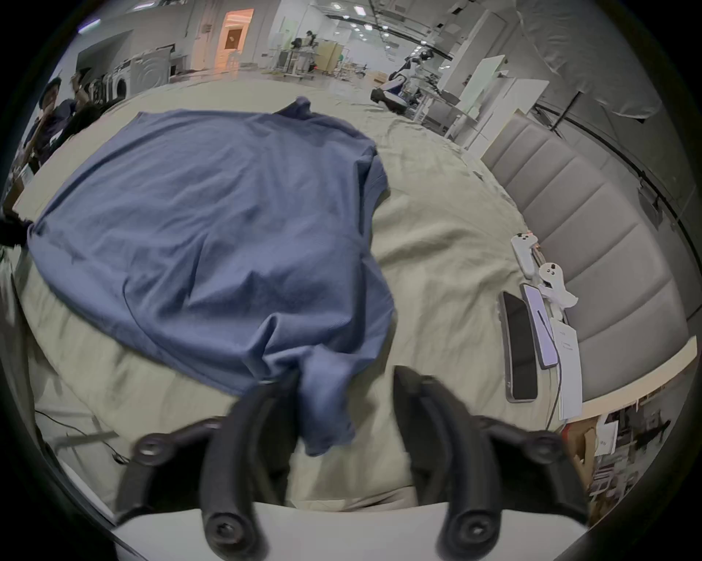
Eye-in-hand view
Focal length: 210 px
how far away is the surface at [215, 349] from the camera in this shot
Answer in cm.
11.6 centimetres
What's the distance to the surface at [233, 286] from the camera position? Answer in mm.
136 millimetres
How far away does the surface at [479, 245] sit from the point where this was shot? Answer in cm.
31.4 centimetres
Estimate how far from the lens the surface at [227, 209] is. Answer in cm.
18.4 centimetres
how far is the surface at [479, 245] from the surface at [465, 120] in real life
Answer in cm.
421.7 centimetres
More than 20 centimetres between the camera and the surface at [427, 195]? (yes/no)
Yes
